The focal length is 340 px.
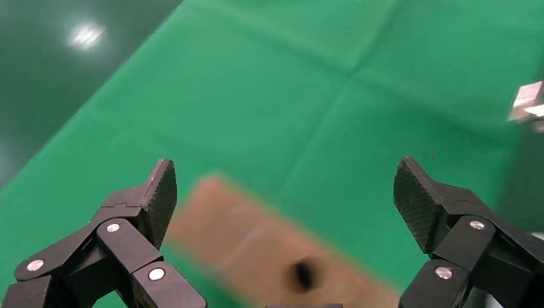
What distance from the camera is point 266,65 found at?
0.415m

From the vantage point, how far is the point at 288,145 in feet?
1.233

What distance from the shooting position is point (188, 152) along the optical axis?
0.369 metres

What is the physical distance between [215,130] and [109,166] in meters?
0.119

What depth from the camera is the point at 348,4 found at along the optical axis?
453mm

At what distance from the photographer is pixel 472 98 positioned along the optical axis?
0.407 m

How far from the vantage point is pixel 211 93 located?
1.306 feet

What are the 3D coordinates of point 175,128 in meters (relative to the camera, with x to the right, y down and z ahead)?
(-0.108, -0.029, 0.381)

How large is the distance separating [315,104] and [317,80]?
3.4 cm

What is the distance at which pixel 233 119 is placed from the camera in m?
0.386

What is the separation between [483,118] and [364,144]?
0.145 metres

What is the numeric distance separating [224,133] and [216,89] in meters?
0.058

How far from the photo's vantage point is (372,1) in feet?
1.499

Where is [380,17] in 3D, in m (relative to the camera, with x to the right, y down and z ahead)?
(0.141, -0.179, 0.448)

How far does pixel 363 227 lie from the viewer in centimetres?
34.6

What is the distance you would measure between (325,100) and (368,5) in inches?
6.25

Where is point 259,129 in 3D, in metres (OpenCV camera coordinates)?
(-0.015, -0.028, 0.382)

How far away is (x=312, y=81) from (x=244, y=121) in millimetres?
96
